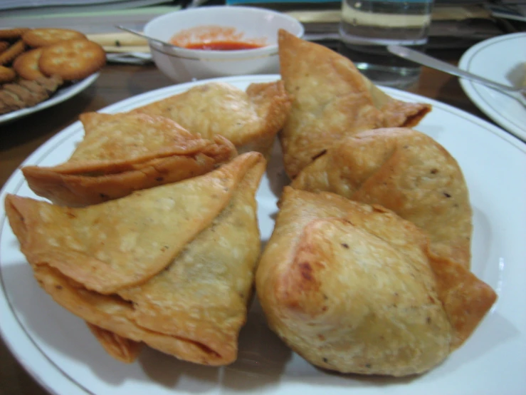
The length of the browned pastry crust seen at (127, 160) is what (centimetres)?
It comes to about 8.9 centimetres.

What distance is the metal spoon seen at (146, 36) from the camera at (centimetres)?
It's roughly 37.4 centimetres from the lens.

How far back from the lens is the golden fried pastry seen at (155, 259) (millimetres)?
It's roughly 224 millimetres from the lens.

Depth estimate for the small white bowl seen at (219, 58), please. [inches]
Somewhere near 13.9 inches.

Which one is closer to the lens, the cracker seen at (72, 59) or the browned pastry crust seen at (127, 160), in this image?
The browned pastry crust is nearer the lens.

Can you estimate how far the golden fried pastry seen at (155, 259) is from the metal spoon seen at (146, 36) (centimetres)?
Best guess: 20.1 centimetres.

